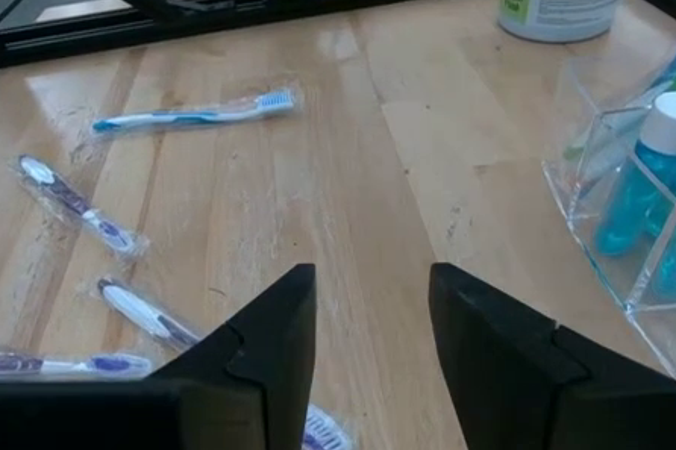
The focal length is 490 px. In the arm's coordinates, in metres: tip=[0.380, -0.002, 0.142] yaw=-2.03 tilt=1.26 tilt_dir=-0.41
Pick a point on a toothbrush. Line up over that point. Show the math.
Toothbrush: pixel (328, 444)
Where the gripper would land: below the image
Gap right in the image ≈ -0.027 m
Gap up in the image ≈ 0.023 m
Image right, in the arm's axes = (cos(yaw), sin(yaw)) = (cos(-2.03), sin(-2.03)) = (-0.443, -0.896)
Image up, in the arm's axes = (-sin(yaw), cos(yaw)) = (0.896, -0.443)
Move = gap right * image right + gap up * image up = -0.027 * (-0.443, -0.896) + 0.023 * (0.896, -0.443) = (0.033, 0.014) m
Goal = tip + move = (0.380, -0.002) + (0.033, 0.014) = (0.413, 0.012) m
Distance to move = sqrt(0.033^2 + 0.014^2) = 0.036 m
Lined up before the move (within 0.02 m)? 0.036 >= 0.02, so no
